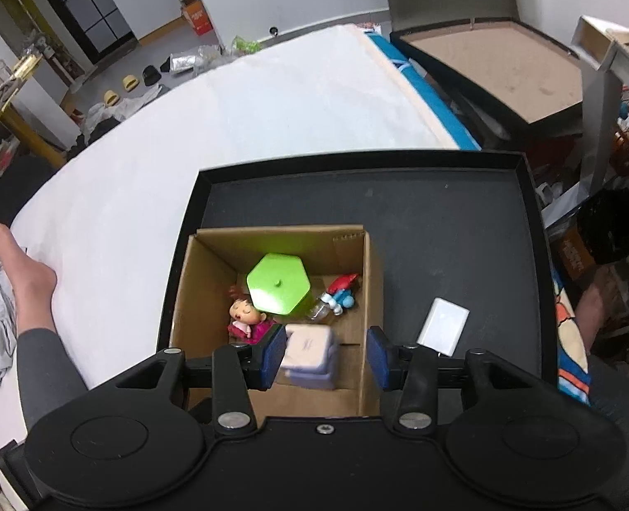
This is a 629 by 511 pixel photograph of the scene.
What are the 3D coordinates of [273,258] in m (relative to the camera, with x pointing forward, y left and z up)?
(0.271, 0.036, -0.003)

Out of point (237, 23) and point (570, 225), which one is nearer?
point (570, 225)

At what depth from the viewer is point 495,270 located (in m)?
0.276

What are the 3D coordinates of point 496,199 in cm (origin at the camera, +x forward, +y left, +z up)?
(29.9, -20.3, 6.4)

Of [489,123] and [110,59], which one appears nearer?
[489,123]

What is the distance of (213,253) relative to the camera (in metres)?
0.277

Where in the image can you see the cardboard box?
(368, 282)

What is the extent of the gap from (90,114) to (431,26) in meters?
1.621

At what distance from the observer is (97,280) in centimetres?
39.5

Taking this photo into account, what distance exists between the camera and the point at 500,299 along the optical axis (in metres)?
0.266

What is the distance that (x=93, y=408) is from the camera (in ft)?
0.167

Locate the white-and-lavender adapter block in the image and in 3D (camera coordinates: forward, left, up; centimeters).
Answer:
(310, 353), at (24.1, 0.3, -7.9)

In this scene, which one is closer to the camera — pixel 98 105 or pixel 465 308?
pixel 465 308

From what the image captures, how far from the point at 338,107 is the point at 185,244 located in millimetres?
284

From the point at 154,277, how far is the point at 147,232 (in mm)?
78

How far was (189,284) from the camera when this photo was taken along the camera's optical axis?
24.4cm

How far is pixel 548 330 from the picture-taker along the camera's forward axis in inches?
9.04

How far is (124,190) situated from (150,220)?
0.117 meters

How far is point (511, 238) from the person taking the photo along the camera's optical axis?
11.11 inches
